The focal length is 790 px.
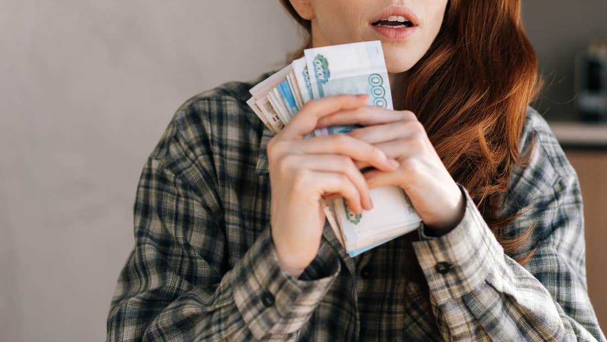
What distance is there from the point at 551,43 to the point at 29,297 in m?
2.52

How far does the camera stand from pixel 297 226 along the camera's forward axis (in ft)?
2.82

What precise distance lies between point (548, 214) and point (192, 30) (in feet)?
5.13

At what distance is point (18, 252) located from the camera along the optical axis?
1.78 m

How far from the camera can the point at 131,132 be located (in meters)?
2.20

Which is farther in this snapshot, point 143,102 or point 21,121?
point 143,102

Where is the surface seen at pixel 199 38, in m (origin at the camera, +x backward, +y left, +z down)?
(-2.48, 0.32, -0.41)

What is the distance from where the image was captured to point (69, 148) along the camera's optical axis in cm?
193

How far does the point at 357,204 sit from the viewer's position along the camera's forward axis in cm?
85

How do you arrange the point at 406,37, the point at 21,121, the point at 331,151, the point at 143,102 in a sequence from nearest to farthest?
the point at 331,151
the point at 406,37
the point at 21,121
the point at 143,102

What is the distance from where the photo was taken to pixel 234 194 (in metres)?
1.19

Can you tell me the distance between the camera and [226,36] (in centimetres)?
267

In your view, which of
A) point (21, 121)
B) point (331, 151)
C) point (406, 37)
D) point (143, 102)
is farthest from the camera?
point (143, 102)

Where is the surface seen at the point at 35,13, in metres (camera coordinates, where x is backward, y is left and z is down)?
(-1.78, 0.59, -0.35)

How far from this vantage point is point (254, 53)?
2890 mm

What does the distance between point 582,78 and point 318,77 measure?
2.60 metres

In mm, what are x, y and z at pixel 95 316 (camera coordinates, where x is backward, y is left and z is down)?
(-2119, 536, 377)

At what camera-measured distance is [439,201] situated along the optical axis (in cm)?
87

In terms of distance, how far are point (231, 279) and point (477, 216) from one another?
29cm

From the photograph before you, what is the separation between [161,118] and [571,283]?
153cm

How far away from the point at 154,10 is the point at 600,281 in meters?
1.81

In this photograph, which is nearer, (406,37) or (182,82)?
(406,37)

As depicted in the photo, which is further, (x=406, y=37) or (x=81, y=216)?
(x=81, y=216)
